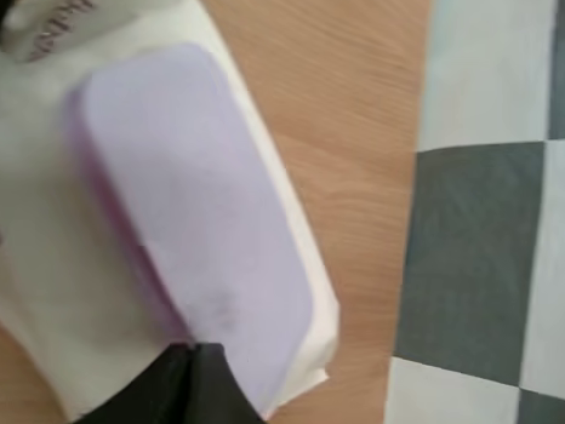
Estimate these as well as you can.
> Is the surface at (78, 331) nearer to the point the photo was taken from than the surface at (250, 43)?
Yep
> How far back from the lens is the wrinkled pack at (6, 263)?
12.1 cm
> Distance from the wrinkled pack at (6, 263) to the surface at (347, 406)?
25.4 cm
> Tell which is farther away: the surface at (347, 406) or the surface at (150, 0).
The surface at (347, 406)
> From where this photo was taken, how far away is the surface at (100, 116)?
11.1 cm
